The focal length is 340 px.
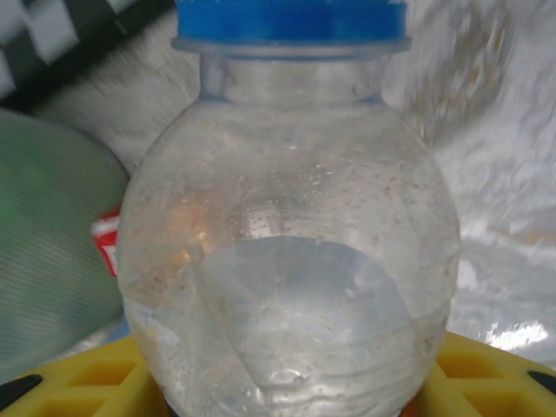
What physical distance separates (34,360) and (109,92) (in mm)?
225

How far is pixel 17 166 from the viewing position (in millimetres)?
207

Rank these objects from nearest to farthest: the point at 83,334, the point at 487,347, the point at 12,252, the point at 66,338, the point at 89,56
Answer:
the point at 487,347, the point at 12,252, the point at 66,338, the point at 83,334, the point at 89,56

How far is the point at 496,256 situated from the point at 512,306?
3.4 centimetres

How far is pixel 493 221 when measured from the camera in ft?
0.72

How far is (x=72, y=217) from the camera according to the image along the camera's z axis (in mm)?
233

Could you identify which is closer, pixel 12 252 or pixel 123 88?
pixel 12 252

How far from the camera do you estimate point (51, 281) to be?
215mm

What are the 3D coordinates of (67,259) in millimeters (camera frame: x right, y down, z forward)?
(-143, 34, 227)

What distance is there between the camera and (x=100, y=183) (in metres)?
0.27

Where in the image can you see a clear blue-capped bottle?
(291, 261)

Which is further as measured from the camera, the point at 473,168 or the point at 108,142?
the point at 108,142

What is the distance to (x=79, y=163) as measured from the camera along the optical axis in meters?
0.26

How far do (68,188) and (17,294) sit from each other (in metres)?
0.08

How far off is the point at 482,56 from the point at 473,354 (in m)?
0.22

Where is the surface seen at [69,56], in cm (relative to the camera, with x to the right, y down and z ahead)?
(-17.5, -12.7, 28.0)

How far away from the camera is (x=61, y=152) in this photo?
9.86 inches

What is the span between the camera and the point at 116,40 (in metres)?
0.28
